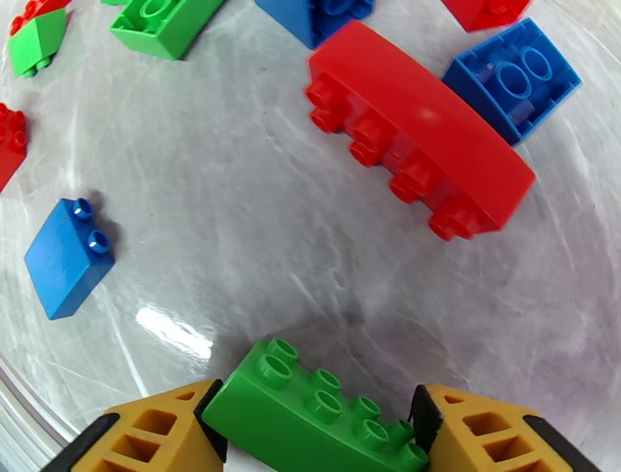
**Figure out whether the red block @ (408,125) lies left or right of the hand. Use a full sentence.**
To grasp the red block @ (408,125), the jaws have to slide right.

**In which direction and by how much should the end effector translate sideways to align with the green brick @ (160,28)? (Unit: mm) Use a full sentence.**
To be in line with the green brick @ (160,28), the fingertips should slide 57 millimetres to the left.

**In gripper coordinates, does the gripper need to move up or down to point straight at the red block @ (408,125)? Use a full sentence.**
For pointing at the red block @ (408,125), the required vertical shift in the end effector's frame is up.

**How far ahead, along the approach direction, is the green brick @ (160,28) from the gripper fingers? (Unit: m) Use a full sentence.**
The along-axis distance from the fingertips to the green brick @ (160,28) works out to 0.050 metres.

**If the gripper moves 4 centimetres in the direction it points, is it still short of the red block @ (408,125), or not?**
no

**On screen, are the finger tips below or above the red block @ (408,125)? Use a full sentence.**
The finger tips appear below the red block @ (408,125) in the image.

